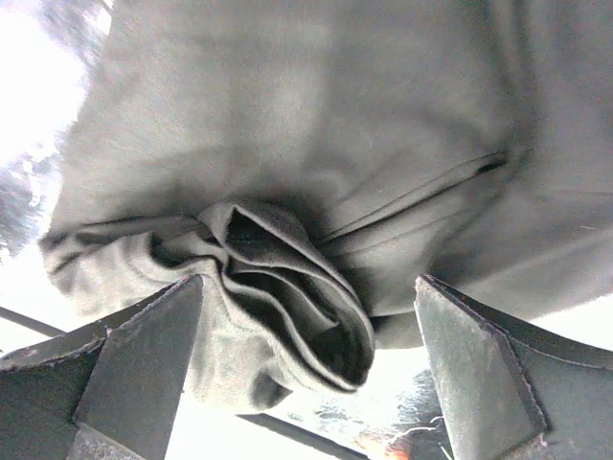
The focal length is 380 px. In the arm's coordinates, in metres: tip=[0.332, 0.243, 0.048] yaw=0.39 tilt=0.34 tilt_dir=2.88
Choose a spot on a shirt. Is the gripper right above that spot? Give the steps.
Shirt: at (288, 144)
Where the gripper would land: (309, 273)
Gap right in the image: about -0.015 m
Gap up in the image: about 0.044 m
Image right, in the arm's axes = (cos(yaw), sin(yaw)) = (cos(0.39), sin(0.39)) = (0.925, 0.380)
Image up, in the arm's axes = (-sin(yaw), cos(yaw)) = (-0.380, 0.925)
Move = gap right * image right + gap up * image up = -0.015 * (0.925, 0.380) + 0.044 * (-0.380, 0.925) = (-0.031, 0.035) m
New position = tip + move = (0.332, 0.243) + (-0.031, 0.035) = (0.301, 0.278) m
Length of the move = sqrt((-0.031)^2 + 0.035^2) = 0.047 m
Lined up (within 0.02 m)? 0.047 >= 0.02, so no
